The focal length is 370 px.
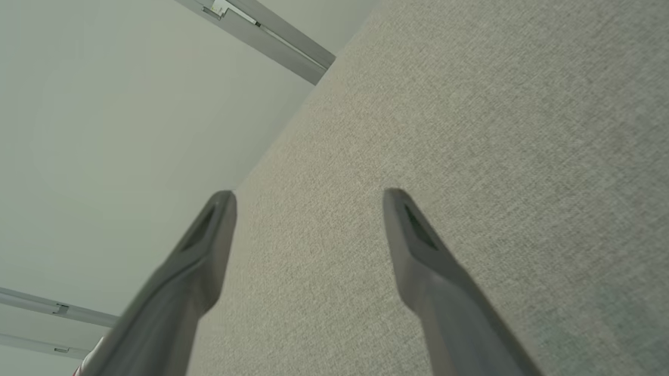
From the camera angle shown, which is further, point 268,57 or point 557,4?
point 268,57

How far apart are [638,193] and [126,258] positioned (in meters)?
0.97

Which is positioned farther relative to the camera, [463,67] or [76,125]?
[76,125]

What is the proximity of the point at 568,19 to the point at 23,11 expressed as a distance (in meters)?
0.74

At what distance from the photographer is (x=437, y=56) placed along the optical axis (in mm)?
269

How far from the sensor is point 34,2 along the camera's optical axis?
1.751ft

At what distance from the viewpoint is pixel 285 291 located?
0.31m

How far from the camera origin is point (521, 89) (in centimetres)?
20.7

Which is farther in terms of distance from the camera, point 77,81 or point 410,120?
point 77,81

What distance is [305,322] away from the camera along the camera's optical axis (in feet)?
0.91

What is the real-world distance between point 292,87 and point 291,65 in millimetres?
47

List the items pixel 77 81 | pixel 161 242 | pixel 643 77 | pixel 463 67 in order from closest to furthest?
pixel 643 77, pixel 463 67, pixel 77 81, pixel 161 242

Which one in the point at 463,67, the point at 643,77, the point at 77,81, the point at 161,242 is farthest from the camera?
the point at 161,242

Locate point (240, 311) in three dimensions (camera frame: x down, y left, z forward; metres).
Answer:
(0.119, 0.090, 0.356)

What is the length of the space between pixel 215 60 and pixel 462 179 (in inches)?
22.98

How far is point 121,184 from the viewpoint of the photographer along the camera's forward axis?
757mm

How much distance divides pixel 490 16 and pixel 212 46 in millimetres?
539

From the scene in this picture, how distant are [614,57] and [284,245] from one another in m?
0.26

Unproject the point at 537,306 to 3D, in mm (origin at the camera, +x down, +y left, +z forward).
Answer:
(50, -85, 168)

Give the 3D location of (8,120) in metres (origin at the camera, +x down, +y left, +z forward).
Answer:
(-0.125, 0.608, 0.622)

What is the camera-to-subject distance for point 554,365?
0.16 meters

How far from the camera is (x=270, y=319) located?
313 millimetres

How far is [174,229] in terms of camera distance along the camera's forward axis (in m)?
0.86
